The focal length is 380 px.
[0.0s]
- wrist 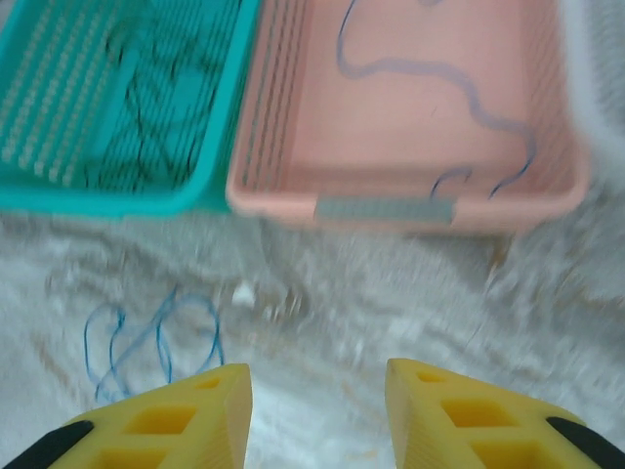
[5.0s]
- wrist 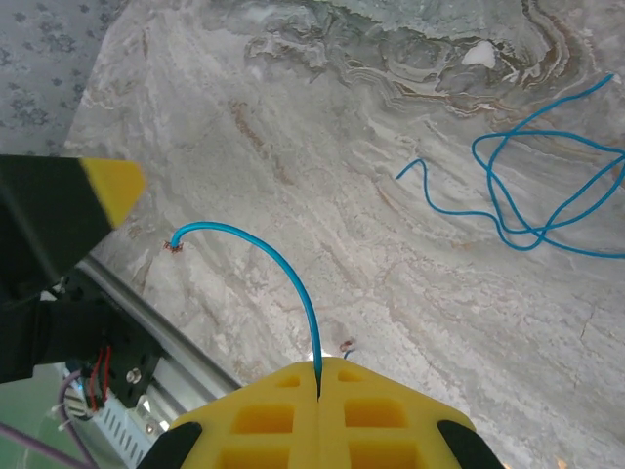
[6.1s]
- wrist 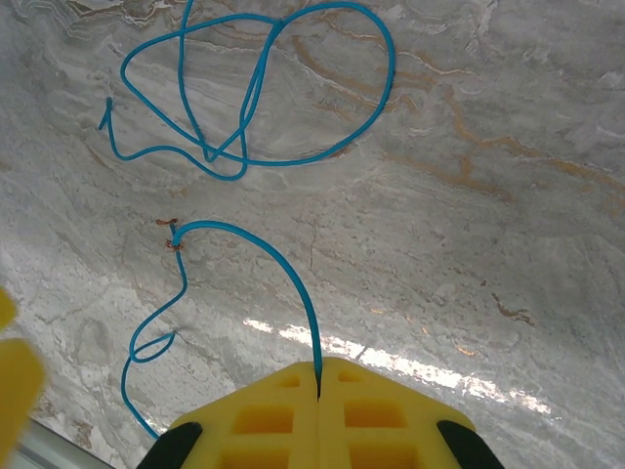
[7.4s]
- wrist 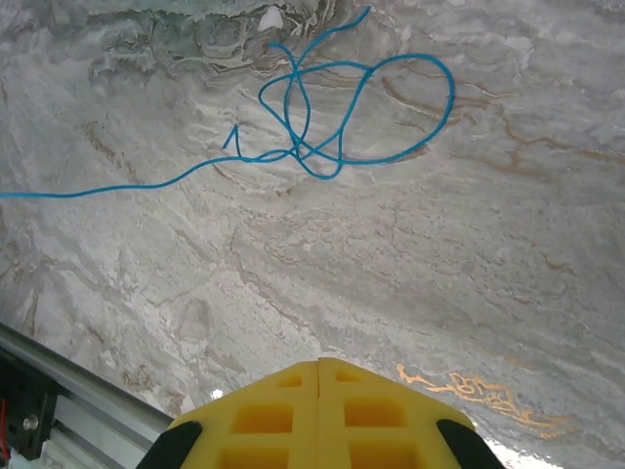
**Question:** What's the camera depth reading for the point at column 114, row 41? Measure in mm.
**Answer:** 362 mm

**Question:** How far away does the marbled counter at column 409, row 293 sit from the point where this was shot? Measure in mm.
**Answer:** 199 mm

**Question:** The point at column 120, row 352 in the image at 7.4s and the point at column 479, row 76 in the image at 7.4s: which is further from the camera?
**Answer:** the point at column 120, row 352 in the image at 7.4s

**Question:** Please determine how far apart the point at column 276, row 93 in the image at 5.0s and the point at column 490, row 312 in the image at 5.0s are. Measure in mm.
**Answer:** 250 mm

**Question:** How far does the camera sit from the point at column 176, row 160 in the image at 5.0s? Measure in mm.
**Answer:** 402 mm

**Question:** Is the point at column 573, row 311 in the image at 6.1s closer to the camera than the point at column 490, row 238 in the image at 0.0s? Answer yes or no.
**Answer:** yes

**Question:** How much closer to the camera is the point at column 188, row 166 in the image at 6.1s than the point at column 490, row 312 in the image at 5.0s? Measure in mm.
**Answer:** 38 mm

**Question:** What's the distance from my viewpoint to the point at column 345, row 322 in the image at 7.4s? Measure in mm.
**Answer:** 215 mm

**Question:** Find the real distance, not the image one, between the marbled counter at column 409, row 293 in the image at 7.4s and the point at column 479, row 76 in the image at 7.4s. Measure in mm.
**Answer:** 117 mm

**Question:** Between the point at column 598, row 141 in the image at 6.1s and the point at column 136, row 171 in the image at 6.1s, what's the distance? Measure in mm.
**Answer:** 199 mm

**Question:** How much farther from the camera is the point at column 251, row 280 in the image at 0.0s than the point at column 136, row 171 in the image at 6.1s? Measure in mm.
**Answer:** 123 mm

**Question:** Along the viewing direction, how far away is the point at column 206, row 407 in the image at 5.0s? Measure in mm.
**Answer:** 69 mm

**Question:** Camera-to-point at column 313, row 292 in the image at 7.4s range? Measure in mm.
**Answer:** 226 mm

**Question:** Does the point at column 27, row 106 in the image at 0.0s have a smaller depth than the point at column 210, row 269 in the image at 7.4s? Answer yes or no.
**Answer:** no

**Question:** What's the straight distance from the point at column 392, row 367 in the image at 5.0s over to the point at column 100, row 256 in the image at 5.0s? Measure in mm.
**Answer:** 371 mm

